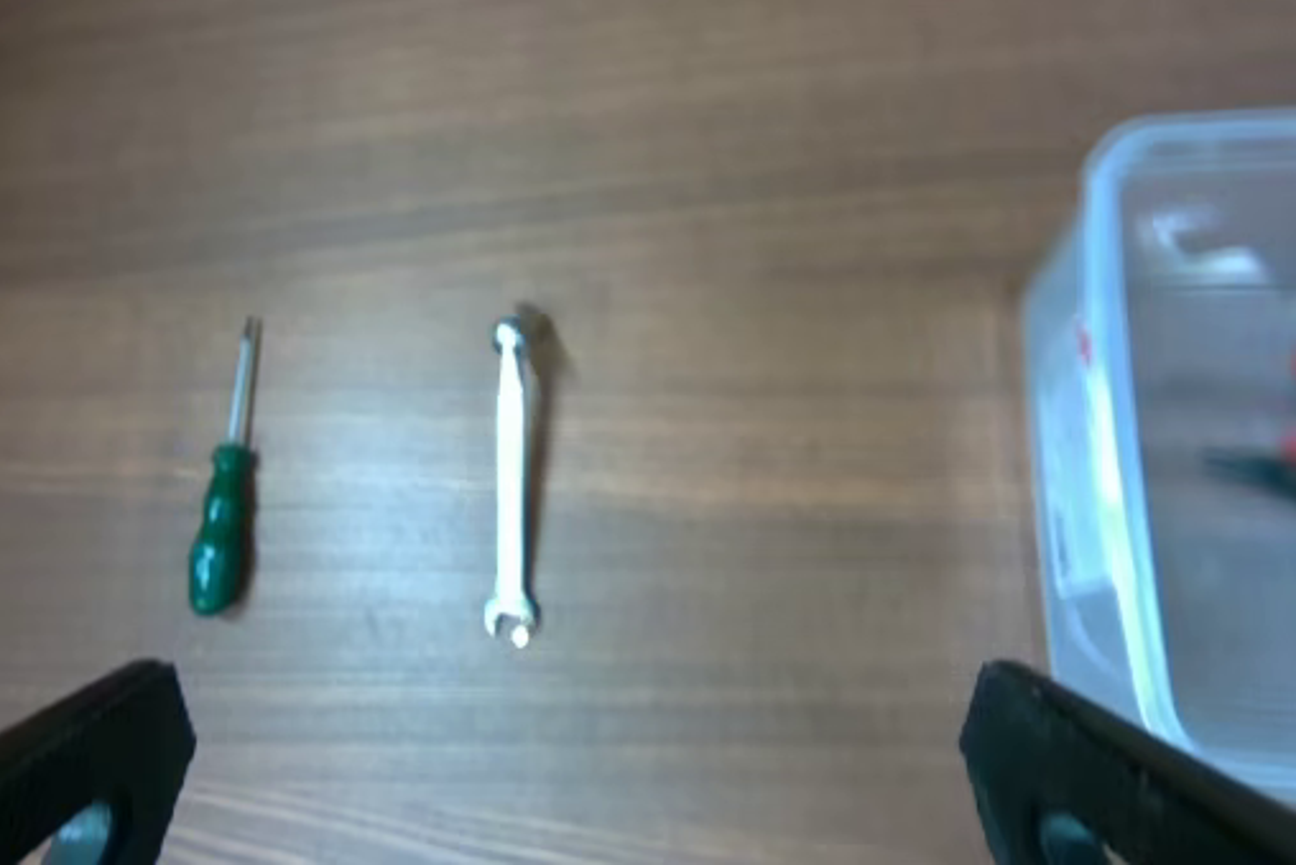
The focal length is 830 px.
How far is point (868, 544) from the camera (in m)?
0.319
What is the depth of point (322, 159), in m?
0.411
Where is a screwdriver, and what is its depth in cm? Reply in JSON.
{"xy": [220, 547], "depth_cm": 34.8}
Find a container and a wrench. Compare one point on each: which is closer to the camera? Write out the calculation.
Container: pixel (1220, 588), depth ≈ 29.5 cm
Wrench: pixel (511, 606), depth ≈ 33.4 cm
Depths: 29.5 < 33.4
Closer: container
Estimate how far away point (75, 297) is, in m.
0.416
